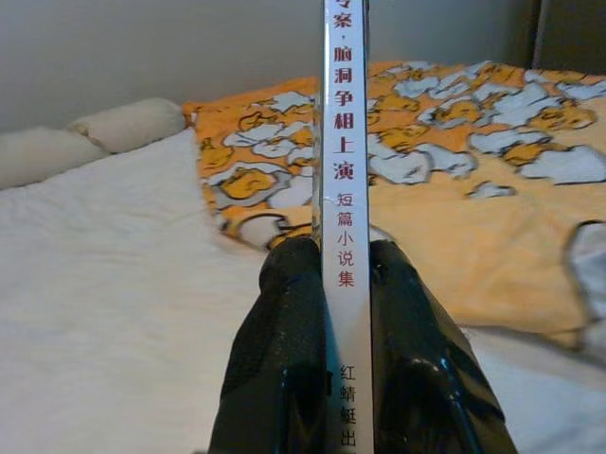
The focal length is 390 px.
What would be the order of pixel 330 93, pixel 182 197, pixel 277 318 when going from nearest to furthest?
pixel 277 318
pixel 330 93
pixel 182 197

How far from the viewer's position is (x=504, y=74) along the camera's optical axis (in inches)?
39.77

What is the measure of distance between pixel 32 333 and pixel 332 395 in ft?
1.803

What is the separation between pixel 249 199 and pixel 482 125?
19.14 inches

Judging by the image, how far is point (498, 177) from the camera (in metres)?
0.581

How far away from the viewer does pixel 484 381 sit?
0.206 feet

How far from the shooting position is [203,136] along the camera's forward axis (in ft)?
3.282

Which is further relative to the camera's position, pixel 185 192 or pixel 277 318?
pixel 185 192

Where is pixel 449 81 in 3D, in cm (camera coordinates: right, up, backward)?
(39.0, 40.3, -105.0)

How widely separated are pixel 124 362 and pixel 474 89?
37.62 inches

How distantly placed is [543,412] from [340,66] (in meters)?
0.333

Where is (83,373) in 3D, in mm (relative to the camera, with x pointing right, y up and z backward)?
(-239, -155, -414)

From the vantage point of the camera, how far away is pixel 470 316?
14.53 inches

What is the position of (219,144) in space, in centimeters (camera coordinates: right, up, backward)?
(-21.3, 20.8, -94.7)

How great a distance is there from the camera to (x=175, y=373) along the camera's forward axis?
1.292 ft

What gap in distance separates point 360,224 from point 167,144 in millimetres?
1080

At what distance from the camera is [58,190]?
0.896 m

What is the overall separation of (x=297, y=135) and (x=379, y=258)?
85.2cm

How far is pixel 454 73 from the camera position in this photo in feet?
3.644

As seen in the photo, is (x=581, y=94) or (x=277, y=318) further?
(x=581, y=94)

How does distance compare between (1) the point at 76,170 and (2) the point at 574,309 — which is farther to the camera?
(1) the point at 76,170

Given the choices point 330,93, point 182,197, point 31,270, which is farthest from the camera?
point 182,197

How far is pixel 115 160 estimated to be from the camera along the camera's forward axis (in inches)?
39.87
